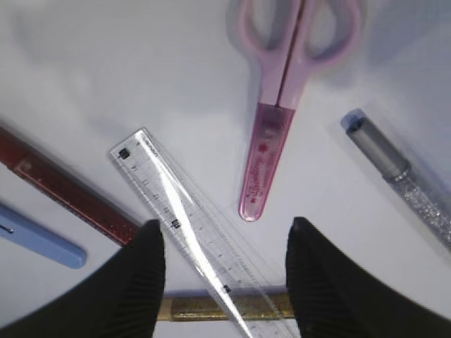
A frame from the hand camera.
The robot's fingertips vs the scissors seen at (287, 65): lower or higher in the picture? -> lower
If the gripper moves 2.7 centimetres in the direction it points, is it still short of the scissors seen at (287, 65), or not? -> yes
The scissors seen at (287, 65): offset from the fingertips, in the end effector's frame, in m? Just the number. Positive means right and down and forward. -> 0.030, -0.046, 0.060
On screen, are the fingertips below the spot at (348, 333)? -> no
